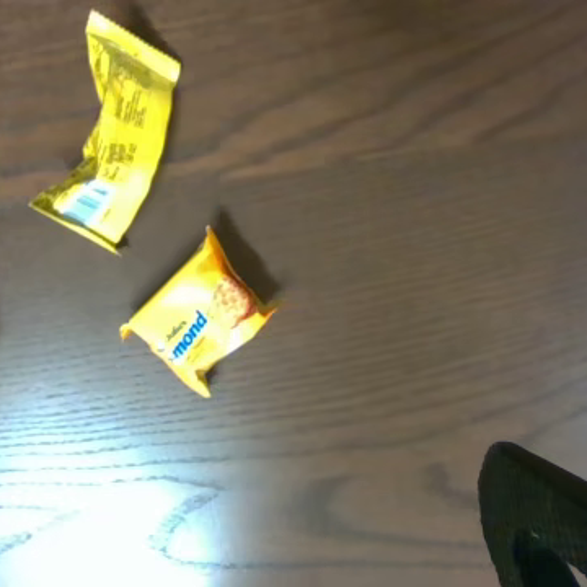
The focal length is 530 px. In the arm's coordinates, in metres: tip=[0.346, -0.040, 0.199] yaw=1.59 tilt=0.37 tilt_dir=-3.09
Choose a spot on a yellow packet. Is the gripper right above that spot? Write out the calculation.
Yellow packet: at (95, 203)
Going straight down, the gripper lands at: (220, 335)
Error right in the picture ≈ -0.063 m
Error up in the picture ≈ 0.067 m
Picture right, in the arm's axes = (cos(yaw), sin(yaw)) = (cos(1.59), sin(1.59)) = (-0.019, 1.000)
Picture up, in the arm's axes = (-sin(yaw), cos(yaw)) = (-1.000, -0.019)
Move = error right * picture right + error up * picture up = -0.063 * (-0.019, 1.000) + 0.067 * (-1.000, -0.019) = (-0.066, -0.064) m
Goal = tip + move = (0.346, -0.040) + (-0.066, -0.064) = (0.280, -0.104) m
Distance to move = sqrt((-0.066)^2 + (-0.064)^2) = 0.092 m
Lined up (within 0.02 m)? 0.092 >= 0.02, so no
